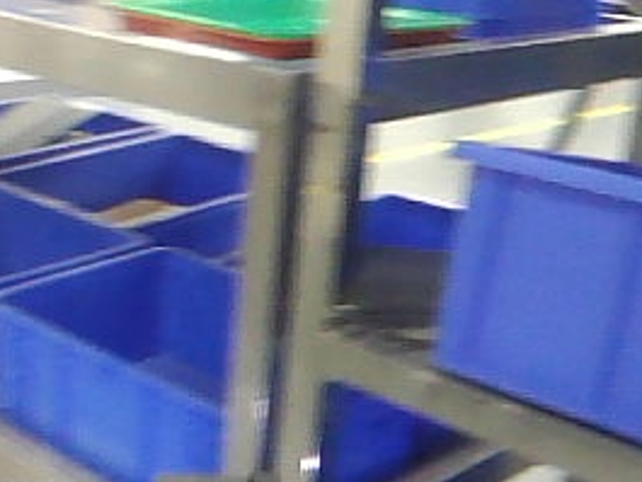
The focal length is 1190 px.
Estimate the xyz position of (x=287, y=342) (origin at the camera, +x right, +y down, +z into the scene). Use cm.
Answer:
(-2.9, 9.1, 107.5)

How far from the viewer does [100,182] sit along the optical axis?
2060 millimetres

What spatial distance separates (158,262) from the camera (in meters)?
1.59

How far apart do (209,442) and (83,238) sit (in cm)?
60.2

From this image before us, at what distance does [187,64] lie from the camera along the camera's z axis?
1054 mm

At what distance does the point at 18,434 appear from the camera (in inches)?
54.28

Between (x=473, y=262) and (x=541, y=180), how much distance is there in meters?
0.08

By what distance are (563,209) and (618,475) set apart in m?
0.19

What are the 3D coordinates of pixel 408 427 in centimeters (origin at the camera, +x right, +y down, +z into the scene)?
(10.0, 21.7, 141.9)

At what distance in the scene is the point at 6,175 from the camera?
1894mm

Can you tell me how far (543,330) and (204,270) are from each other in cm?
71.8

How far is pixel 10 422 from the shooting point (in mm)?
1405

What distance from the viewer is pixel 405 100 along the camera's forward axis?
1.13 m

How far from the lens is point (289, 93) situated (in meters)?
0.99

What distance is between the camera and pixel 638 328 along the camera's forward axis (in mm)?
859

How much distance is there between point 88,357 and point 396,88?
44.7 cm

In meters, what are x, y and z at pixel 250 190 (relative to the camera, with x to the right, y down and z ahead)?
(-0.059, -0.044, 1.040)

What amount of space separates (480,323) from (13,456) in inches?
25.68
